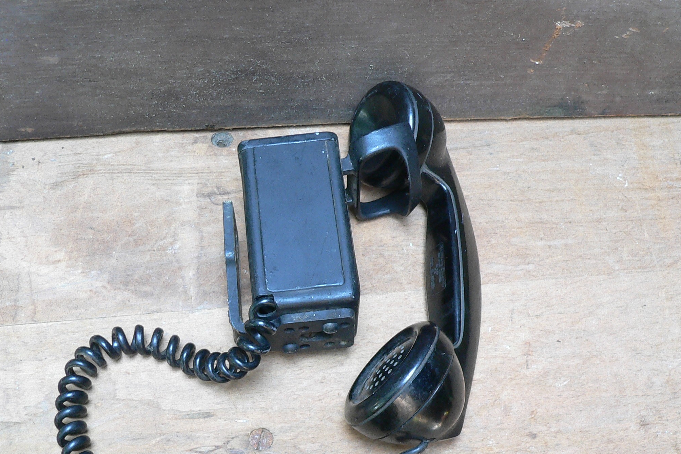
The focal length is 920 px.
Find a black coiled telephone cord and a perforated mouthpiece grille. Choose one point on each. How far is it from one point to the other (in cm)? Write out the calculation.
Black coiled telephone cord: at (205, 372), depth: about 54.4 cm
Perforated mouthpiece grille: at (385, 368), depth: about 52.6 cm
Offset in the image plane: about 10.5 cm
Depth offset = 54.4 - 52.6 = 1.8 cm
Total distance = sqrt(offset in the image plane^2 + depth offset^2) = sqrt(10.5^2 + 1.8^2) = 10.7 cm
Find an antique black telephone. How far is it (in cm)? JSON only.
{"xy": [318, 307], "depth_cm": 52.7}
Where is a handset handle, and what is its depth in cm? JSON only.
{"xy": [451, 263], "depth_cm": 57.3}
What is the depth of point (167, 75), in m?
0.61
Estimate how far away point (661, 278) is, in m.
0.61
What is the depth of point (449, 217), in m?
0.59
